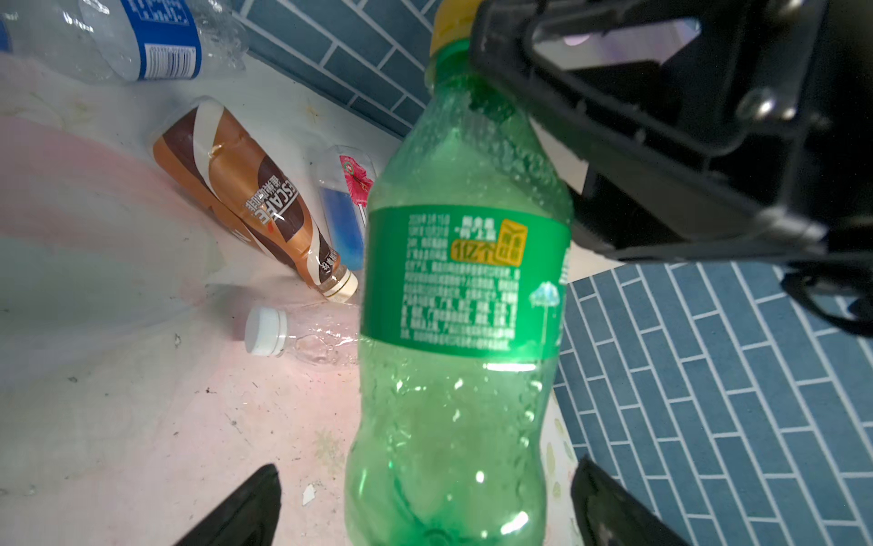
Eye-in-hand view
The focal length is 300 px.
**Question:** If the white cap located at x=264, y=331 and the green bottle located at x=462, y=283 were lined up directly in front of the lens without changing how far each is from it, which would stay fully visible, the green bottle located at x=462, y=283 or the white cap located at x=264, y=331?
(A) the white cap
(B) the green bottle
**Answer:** B

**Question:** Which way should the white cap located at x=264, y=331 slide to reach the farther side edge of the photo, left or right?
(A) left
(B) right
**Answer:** B

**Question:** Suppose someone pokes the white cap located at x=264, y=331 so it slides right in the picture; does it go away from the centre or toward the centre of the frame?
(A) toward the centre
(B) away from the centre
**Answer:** A

